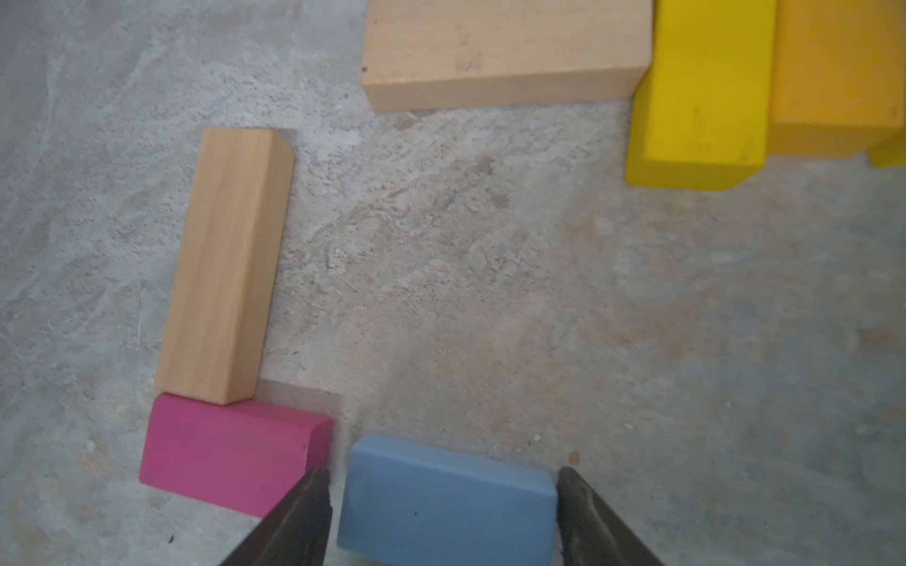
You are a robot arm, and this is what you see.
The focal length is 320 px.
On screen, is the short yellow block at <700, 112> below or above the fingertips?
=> In the picture, the short yellow block at <700, 112> is above the fingertips.
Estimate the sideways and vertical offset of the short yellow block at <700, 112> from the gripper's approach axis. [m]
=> Shift 0.071 m to the right and 0.092 m up.
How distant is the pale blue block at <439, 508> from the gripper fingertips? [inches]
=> I estimate 0.3 in.
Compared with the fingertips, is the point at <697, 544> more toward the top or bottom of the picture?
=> The point at <697, 544> is nearer the bottom of the picture than the fingertips.
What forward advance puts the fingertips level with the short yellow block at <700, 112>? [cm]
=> Still 3.7 cm.
